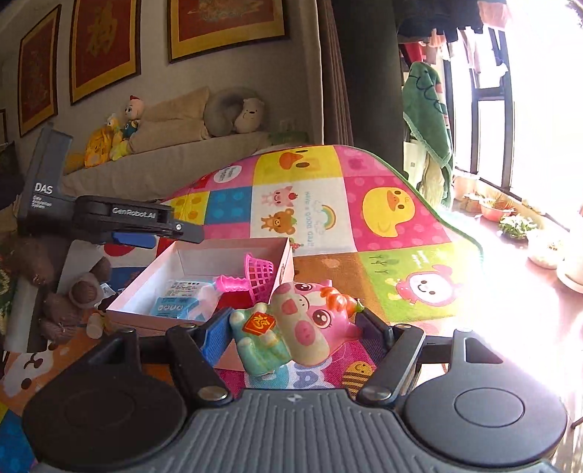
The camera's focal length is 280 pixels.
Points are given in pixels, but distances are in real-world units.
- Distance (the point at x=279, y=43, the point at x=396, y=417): 158 cm
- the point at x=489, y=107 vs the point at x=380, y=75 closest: the point at x=380, y=75
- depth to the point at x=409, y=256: 47 cm
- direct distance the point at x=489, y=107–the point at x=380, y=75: 220 cm
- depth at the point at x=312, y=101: 86 cm
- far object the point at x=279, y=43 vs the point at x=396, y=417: the point at x=279, y=43
